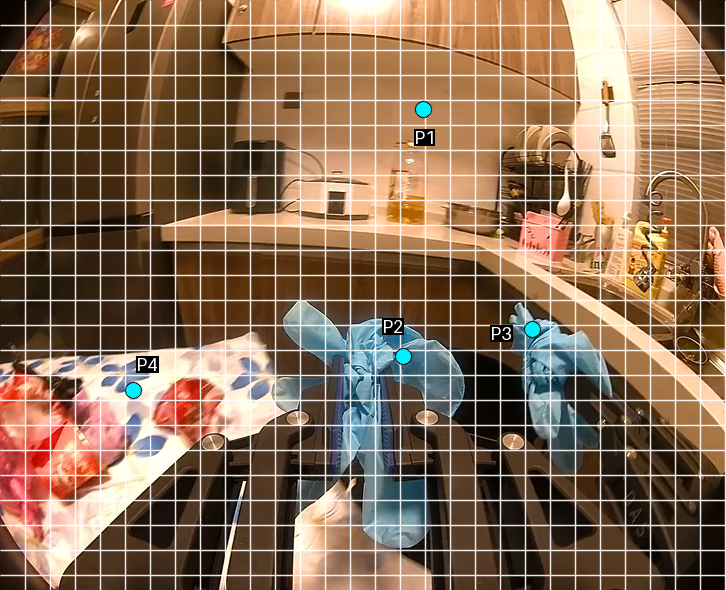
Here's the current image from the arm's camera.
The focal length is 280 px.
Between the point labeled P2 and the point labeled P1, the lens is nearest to the point labeled P2.
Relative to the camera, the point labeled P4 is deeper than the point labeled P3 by 5.6 inches.
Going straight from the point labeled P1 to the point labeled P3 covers 52.2 inches.
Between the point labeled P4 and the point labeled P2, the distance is 15.7 inches.
